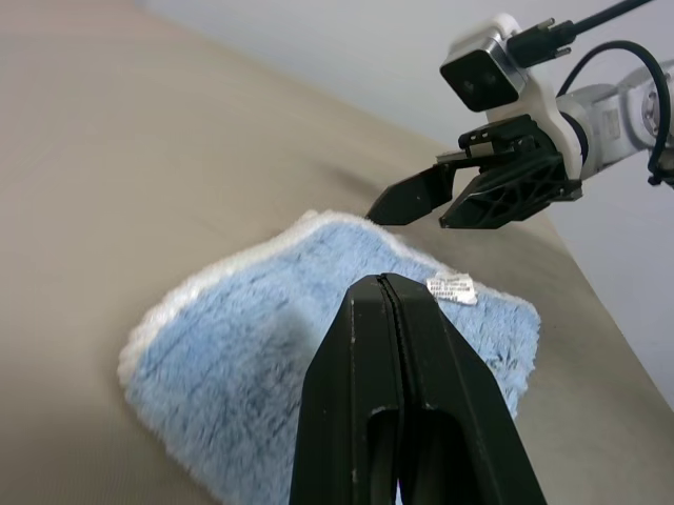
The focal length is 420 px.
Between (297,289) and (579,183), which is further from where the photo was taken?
(579,183)

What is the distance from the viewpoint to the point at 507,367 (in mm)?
187

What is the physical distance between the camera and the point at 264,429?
117 millimetres

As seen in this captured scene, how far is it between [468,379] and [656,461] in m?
0.221

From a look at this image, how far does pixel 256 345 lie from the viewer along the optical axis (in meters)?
0.134

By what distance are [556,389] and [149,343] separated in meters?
0.200

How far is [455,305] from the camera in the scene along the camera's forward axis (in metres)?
0.196

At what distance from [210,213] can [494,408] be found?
19.3 centimetres

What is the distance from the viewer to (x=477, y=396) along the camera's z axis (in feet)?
0.200

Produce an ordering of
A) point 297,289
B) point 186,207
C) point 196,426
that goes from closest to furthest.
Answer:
1. point 196,426
2. point 297,289
3. point 186,207

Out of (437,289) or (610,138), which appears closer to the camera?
(437,289)

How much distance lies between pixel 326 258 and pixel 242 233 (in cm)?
5.8

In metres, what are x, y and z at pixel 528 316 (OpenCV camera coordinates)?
(0.101, 0.033, 0.219)

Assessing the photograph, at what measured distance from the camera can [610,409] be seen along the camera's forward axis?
0.224 meters

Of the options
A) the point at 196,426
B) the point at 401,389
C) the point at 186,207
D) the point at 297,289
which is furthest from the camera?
the point at 186,207

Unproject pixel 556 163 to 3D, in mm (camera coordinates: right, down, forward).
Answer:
(122, -51, 229)

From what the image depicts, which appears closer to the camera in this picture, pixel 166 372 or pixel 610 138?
pixel 166 372

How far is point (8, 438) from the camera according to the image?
0.103 m

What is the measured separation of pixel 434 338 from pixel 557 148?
21.6cm

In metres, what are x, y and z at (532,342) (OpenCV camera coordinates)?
(0.098, 0.044, 0.208)

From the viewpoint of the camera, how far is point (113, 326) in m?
0.137

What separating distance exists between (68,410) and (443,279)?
0.162 meters

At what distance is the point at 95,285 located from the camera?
5.99 inches
